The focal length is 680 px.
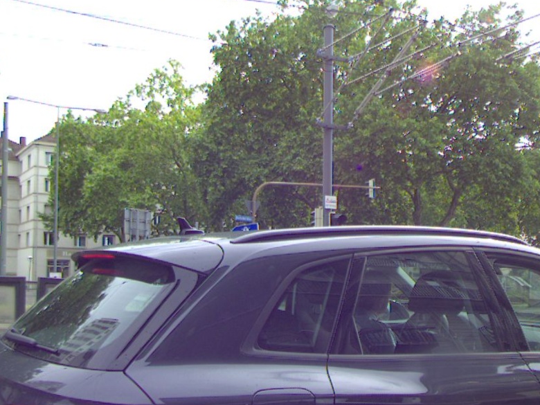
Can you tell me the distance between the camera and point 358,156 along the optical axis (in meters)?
37.1

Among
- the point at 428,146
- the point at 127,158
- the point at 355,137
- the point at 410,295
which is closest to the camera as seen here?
the point at 410,295

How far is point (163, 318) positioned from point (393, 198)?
53.6 metres

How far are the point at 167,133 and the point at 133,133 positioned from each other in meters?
3.68

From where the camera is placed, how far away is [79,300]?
2.95m

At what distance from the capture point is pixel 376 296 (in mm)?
3630

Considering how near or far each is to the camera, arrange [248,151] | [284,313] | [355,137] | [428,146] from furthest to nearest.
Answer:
[248,151]
[355,137]
[428,146]
[284,313]

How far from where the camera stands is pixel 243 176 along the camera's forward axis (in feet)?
146

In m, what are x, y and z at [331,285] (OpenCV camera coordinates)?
(0.23, 0.29, 2.47)

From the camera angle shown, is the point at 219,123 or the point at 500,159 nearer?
the point at 500,159

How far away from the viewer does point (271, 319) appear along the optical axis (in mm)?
2279

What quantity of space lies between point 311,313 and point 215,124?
4446cm

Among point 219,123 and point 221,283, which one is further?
point 219,123

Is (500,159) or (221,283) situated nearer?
(221,283)

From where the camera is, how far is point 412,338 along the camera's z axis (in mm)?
2923

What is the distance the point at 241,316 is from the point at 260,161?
44372mm

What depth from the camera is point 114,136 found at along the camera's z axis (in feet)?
212

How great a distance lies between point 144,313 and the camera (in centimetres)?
209

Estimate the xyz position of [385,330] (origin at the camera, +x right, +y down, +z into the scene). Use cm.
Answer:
(61, 66, 358)

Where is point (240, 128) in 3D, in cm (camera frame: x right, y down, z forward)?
(-196, -473, 4664)

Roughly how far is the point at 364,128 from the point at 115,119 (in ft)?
123

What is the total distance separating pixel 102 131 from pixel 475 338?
65.0 meters

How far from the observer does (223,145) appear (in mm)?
48430
